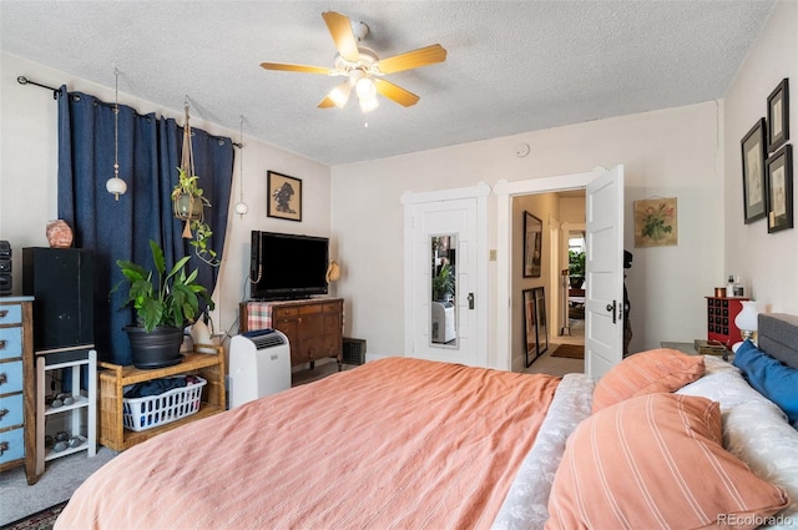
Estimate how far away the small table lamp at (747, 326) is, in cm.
203.5
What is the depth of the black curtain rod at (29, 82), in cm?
262.0
